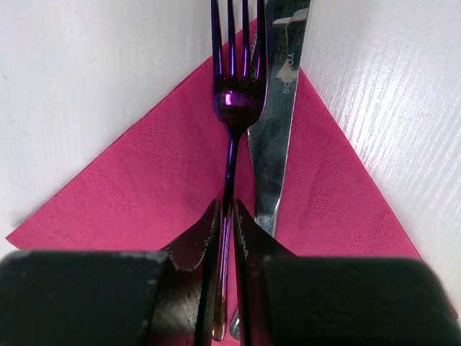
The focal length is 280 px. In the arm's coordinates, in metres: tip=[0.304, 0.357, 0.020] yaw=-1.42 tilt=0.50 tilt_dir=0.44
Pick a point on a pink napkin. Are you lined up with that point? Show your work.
Pink napkin: at (149, 187)
Where the gripper would land: (226, 206)
Error right in the image: about -0.042 m
Error up in the image: about 0.007 m
Image right, in the arm's axes = (cos(yaw), sin(yaw)) = (cos(-1.42), sin(-1.42)) = (0.150, -0.989)
Image up, in the arm's axes = (-sin(yaw), cos(yaw)) = (0.989, 0.150)
Move = error right * image right + error up * image up = -0.042 * (0.150, -0.989) + 0.007 * (0.989, 0.150) = (0.001, 0.043) m
Target = tip + move = (0.304, 0.357) + (0.001, 0.043) = (0.305, 0.400) m
Length of the move = sqrt(0.001^2 + 0.043^2) = 0.043 m
Lined up (within 0.02 m)? 0.043 >= 0.02, so no
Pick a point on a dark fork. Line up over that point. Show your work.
Dark fork: at (239, 93)
Where the gripper would land: (226, 206)
Error right in the image: about 0.007 m
Error up in the image: about 0.060 m
Image right, in the arm's axes = (cos(yaw), sin(yaw)) = (cos(-1.42), sin(-1.42)) = (0.150, -0.989)
Image up, in the arm's axes = (-sin(yaw), cos(yaw)) = (0.989, 0.150)
Move = error right * image right + error up * image up = 0.007 * (0.150, -0.989) + 0.060 * (0.989, 0.150) = (0.060, 0.002) m
Target = tip + move = (0.304, 0.357) + (0.060, 0.002) = (0.364, 0.359) m
Length of the move = sqrt(0.060^2 + 0.002^2) = 0.060 m
Already lined up (within 0.02 m)? 0.060 >= 0.02, so no
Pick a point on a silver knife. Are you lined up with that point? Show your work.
Silver knife: at (269, 135)
Where the gripper would land: (226, 206)
Error right in the image: about 0.020 m
Error up in the image: about 0.040 m
Image right, in the arm's axes = (cos(yaw), sin(yaw)) = (cos(-1.42), sin(-1.42)) = (0.150, -0.989)
Image up, in the arm's axes = (-sin(yaw), cos(yaw)) = (0.989, 0.150)
Move = error right * image right + error up * image up = 0.020 * (0.150, -0.989) + 0.040 * (0.989, 0.150) = (0.043, -0.014) m
Target = tip + move = (0.304, 0.357) + (0.043, -0.014) = (0.347, 0.343) m
Length of the move = sqrt(0.043^2 + (-0.014)^2) = 0.045 m
Lined up (within 0.02 m)? 0.045 >= 0.02, so no
